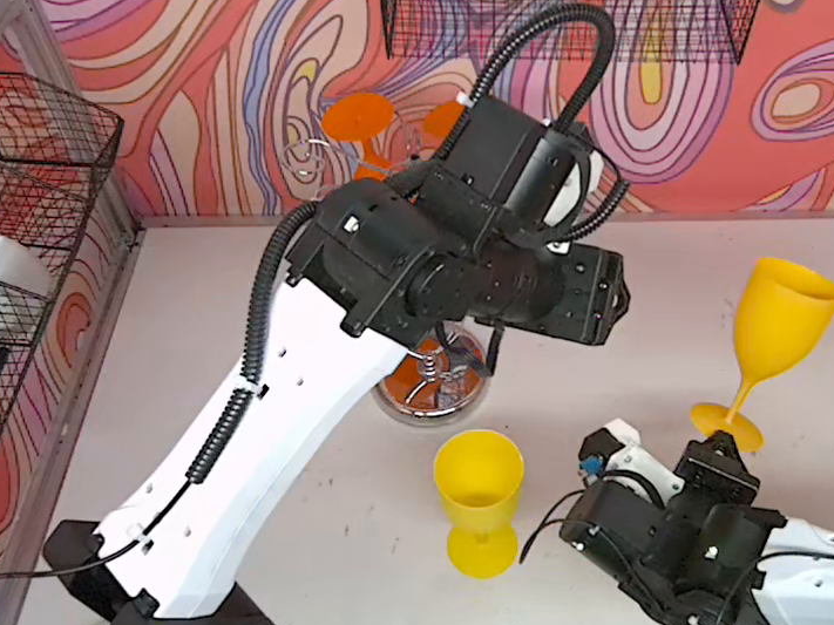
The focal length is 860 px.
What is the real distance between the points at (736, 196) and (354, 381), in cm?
94.7
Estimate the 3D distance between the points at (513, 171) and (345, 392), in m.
0.149
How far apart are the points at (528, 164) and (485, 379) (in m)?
0.589
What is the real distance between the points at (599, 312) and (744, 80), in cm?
66.5
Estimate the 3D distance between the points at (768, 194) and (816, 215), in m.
0.084
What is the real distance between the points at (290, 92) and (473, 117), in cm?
71.4
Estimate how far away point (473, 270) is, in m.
0.463
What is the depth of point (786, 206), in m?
1.289
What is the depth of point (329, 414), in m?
0.453
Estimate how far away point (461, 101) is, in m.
0.491
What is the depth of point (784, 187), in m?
1.256
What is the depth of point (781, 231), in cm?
124.6
